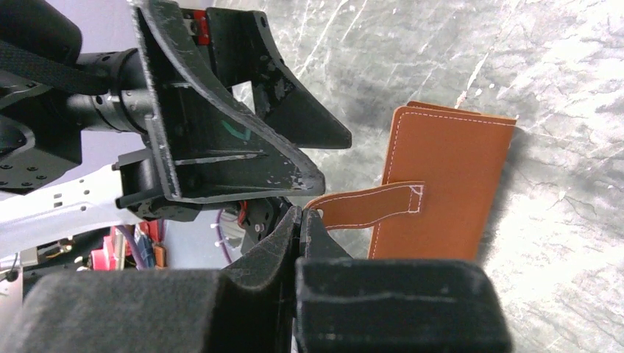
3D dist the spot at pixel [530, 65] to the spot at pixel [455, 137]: 2.8 inches
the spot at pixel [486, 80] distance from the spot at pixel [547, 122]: 1.8 inches
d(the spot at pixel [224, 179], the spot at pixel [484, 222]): 6.4 inches
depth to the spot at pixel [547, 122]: 7.3 inches
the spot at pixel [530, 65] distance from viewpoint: 7.5 inches
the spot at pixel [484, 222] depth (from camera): 7.9 inches
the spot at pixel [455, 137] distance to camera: 7.0 inches
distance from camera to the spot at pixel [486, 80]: 8.3 inches
